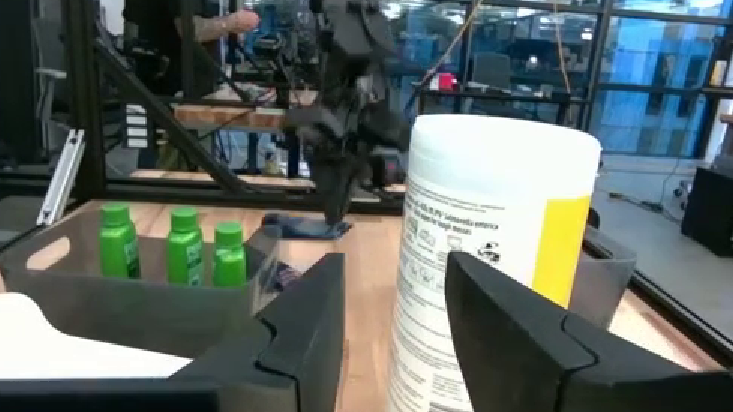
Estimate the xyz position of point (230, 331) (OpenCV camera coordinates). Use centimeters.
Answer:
(-9.8, 9.1, 35.2)

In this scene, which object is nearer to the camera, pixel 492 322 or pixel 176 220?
pixel 492 322

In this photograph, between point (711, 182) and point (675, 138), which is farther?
point (675, 138)

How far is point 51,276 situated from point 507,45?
4.593 meters

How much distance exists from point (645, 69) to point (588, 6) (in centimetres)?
78.3

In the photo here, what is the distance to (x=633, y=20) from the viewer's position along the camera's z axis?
4.332 metres

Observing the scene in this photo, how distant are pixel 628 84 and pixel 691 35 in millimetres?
638

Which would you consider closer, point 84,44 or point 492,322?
point 492,322

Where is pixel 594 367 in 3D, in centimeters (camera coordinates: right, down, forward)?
(2.8, 2.0, 6.1)

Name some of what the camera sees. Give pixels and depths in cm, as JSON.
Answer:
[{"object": "person", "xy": [176, 5], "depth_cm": 181.3}]

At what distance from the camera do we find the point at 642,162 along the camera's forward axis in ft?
14.832

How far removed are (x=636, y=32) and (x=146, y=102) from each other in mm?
4775

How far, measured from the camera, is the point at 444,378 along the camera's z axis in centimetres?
28.2

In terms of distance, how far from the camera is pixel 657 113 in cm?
449.8

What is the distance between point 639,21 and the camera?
4.330 meters

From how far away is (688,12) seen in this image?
4.245 metres

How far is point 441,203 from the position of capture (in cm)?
26.1

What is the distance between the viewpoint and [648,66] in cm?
440.8
